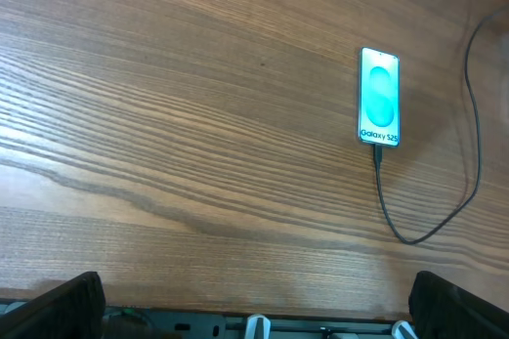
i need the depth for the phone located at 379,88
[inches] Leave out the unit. 18.4
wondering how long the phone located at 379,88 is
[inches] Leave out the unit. 5.6
